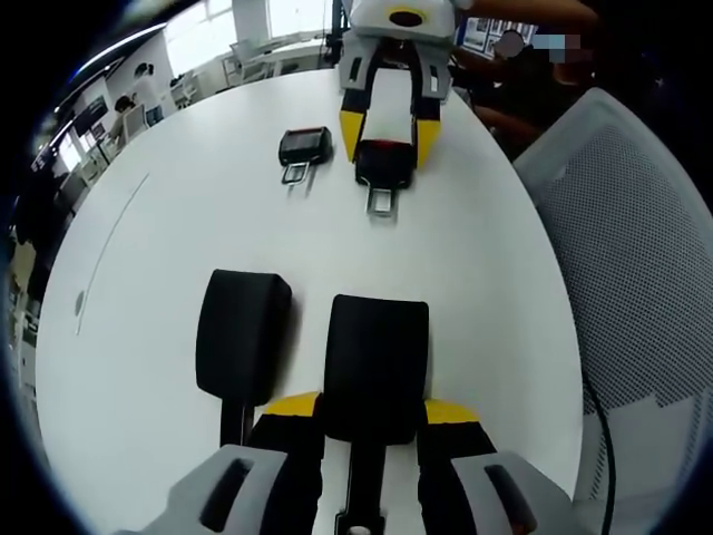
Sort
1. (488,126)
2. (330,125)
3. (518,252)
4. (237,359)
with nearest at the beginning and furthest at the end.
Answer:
(237,359)
(518,252)
(330,125)
(488,126)

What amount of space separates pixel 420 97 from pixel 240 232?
19.7 cm

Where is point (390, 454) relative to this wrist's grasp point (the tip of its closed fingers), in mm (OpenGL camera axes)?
(11, -43, 1)

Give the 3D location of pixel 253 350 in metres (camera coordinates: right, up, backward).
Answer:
(-0.060, -0.035, -0.113)

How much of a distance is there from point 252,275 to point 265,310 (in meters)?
0.024

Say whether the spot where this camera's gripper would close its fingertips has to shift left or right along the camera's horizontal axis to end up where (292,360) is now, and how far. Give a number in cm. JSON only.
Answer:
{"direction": "left", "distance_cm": 5.0}

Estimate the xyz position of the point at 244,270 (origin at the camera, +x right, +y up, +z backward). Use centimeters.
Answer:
(-9.3, 1.1, -16.4)

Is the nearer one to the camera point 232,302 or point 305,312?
point 232,302

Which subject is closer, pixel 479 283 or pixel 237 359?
pixel 237 359

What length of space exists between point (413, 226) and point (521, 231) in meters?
0.111

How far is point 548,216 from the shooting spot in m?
0.203

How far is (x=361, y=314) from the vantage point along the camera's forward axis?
0.116m

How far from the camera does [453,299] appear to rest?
0.157 meters

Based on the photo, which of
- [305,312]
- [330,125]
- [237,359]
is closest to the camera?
[237,359]

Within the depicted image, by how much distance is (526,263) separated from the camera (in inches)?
6.73

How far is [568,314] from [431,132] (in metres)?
0.202

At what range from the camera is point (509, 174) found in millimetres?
223

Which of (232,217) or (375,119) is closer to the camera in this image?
(232,217)

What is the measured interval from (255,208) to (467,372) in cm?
21.5

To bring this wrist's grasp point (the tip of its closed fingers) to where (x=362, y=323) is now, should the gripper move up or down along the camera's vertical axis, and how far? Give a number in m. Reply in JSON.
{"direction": "up", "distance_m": 0.040}

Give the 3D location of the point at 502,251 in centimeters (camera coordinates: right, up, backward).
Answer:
(11.6, 2.8, -17.5)

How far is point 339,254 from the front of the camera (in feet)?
0.558

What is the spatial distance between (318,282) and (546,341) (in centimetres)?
18.2

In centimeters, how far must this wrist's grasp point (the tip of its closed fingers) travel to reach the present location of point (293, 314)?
7.3

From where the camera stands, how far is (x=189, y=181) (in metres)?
0.217

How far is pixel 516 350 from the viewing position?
141 mm

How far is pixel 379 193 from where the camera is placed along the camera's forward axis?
0.192m
